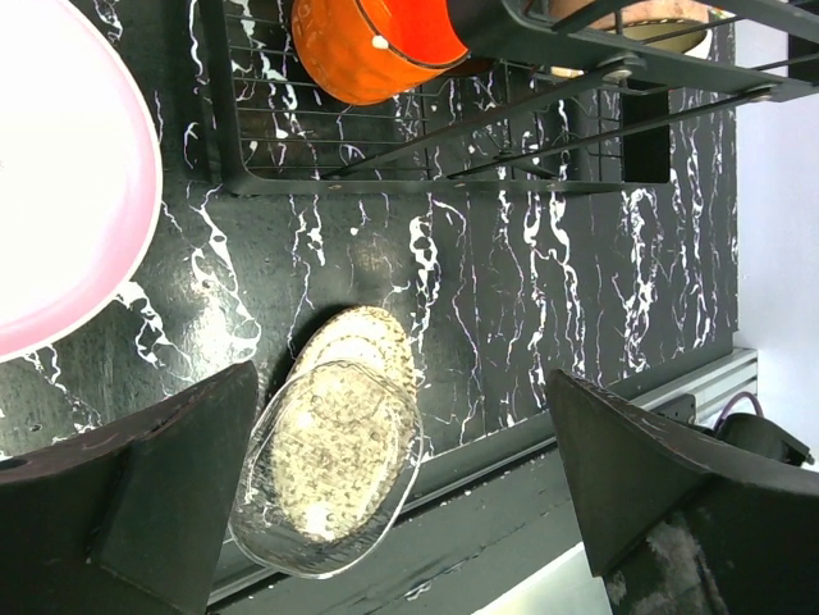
(1) how far do the fingers have to go forward to get to the pink plate @ (64, 192)
Reply in plain English.
Solution: Looks like 5.3 inches.
(2) how much do we shift the wrist sideways to center the fingers on the pink plate @ (64, 192)
Reply in plain English.
Solution: Approximately 7.2 inches left.
